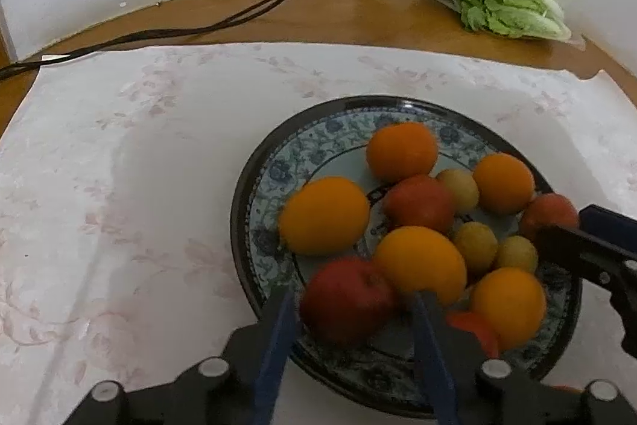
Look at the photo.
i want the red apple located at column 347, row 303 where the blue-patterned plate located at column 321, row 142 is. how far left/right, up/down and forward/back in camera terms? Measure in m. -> 0.015 left, 0.064 up, 0.083 forward
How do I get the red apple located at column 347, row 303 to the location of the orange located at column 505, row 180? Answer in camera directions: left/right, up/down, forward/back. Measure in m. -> 0.079 right, 0.043 up, 0.062 forward
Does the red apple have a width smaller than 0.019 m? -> no
